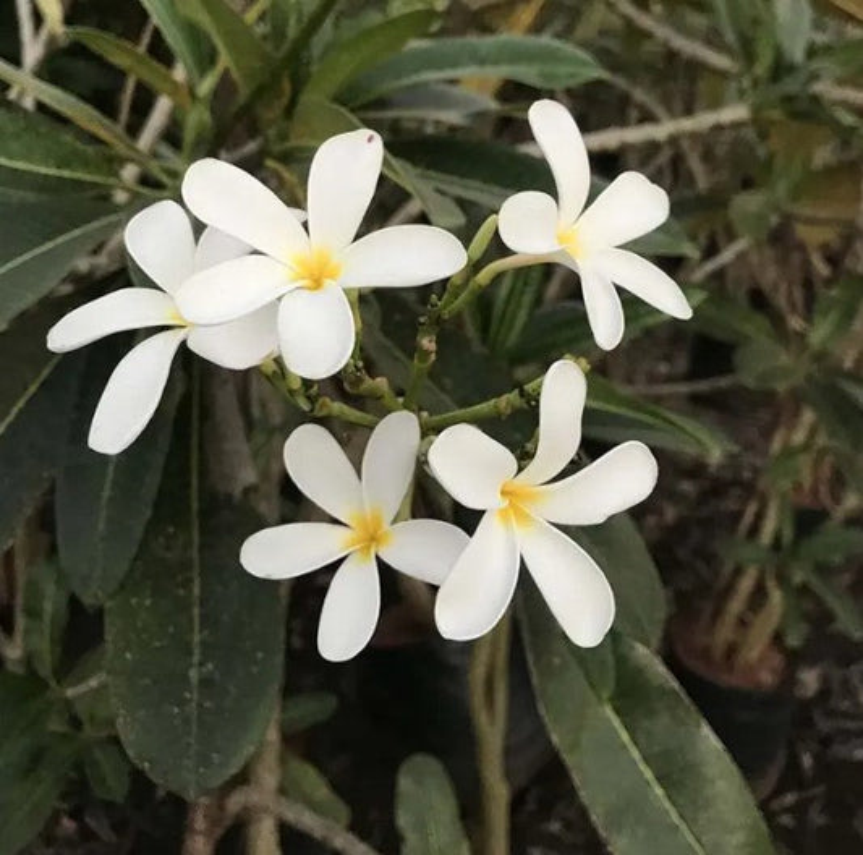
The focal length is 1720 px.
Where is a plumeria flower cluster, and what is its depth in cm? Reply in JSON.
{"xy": [316, 339], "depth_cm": 44.9}
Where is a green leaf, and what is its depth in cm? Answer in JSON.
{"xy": [193, 637], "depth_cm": 61.2}
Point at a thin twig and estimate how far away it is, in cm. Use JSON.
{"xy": [667, 128], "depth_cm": 77.1}
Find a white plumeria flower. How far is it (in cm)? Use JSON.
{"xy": [308, 253], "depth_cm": 46.9}
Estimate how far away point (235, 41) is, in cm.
58.9
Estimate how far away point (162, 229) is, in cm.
49.9
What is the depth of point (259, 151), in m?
0.640
